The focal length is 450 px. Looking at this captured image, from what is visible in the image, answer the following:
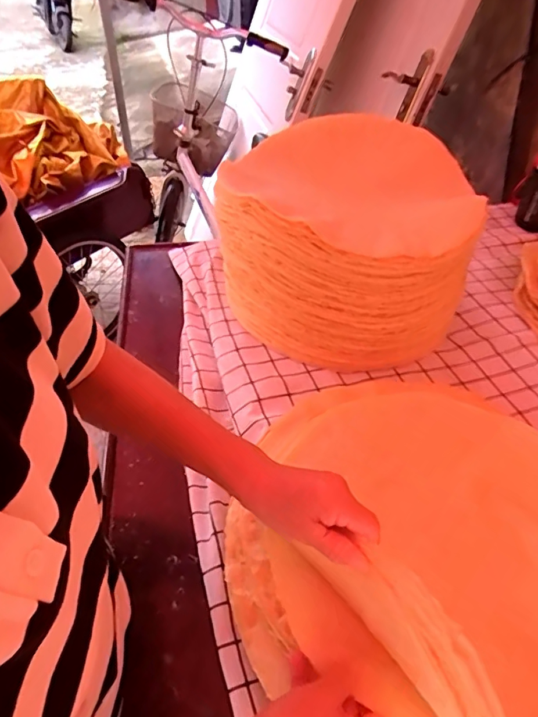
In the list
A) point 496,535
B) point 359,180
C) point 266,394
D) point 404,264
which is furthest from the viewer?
point 359,180

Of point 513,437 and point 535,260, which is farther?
point 535,260

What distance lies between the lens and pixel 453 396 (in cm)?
56.7

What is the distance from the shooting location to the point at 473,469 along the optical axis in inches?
19.26

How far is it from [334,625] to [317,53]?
1476 mm

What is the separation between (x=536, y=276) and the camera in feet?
2.484

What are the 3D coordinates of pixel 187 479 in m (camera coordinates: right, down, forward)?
(-0.099, 0.146, 0.547)

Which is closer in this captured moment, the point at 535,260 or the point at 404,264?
the point at 404,264

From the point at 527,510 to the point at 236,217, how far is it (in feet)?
1.517

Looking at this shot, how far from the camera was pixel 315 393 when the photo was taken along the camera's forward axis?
23.59 inches

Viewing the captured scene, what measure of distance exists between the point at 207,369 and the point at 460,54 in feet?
5.168

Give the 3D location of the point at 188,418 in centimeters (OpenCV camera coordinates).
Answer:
(-6.9, 5.2, 38.9)

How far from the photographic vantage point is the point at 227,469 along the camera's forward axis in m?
0.372

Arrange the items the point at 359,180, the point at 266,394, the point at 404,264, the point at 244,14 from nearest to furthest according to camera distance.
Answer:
the point at 404,264 < the point at 266,394 < the point at 359,180 < the point at 244,14

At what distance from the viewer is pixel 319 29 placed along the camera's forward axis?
1.318 metres

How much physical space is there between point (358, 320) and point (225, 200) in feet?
0.744

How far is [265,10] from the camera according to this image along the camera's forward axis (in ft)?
5.394

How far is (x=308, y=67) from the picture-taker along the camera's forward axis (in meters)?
1.328

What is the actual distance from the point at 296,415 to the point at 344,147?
448 millimetres

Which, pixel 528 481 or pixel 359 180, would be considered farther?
pixel 359 180

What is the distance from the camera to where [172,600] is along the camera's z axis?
0.458 meters

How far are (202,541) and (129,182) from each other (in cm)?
153.5

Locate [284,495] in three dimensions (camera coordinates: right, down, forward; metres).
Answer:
(0.012, 0.107, 0.351)
